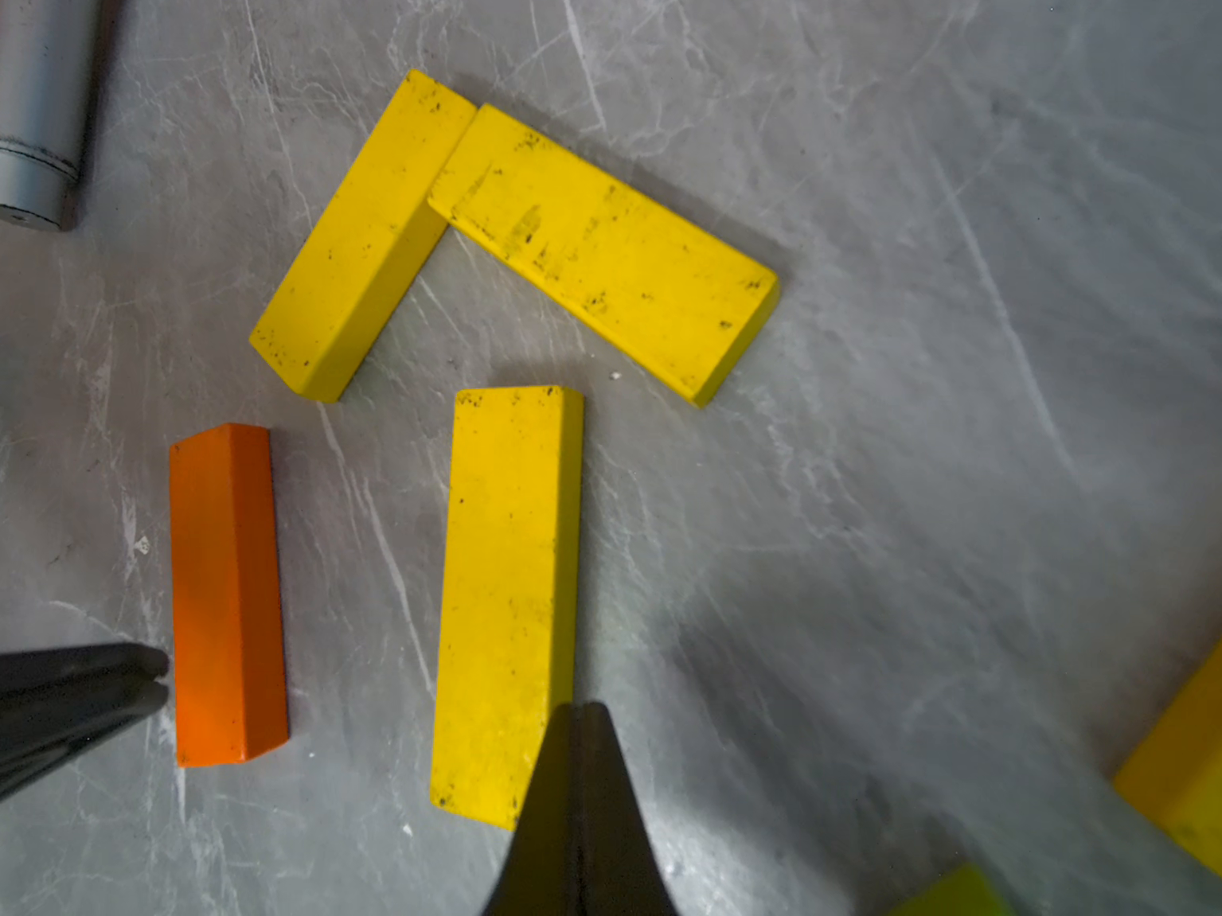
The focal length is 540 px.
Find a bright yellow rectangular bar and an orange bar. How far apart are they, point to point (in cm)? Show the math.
Bright yellow rectangular bar: at (375, 234), depth: about 14.9 cm
Orange bar: at (226, 606), depth: about 15.5 cm
Offset across the image: about 10.8 cm
Depth offset = 15.5 - 14.9 = 0.6 cm
Straight-line distance = sqrt(offset across the image^2 + depth offset^2) = sqrt(10.8^2 + 0.6^2) = 10.8 cm
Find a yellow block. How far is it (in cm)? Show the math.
Location: (518, 430)
Opposite edges: (442, 602), (574, 610)
Size in pixels = sqrt((574 - 442)^2 + (610 - 602)^2) = 132 px
Actual size: about 3.1 cm
Depth = focal length * actual size / size in pixels = 540 * 3.1 / 132 = 12.7 cm
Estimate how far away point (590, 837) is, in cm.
6.6
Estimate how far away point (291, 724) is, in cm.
15.8
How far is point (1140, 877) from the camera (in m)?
0.089
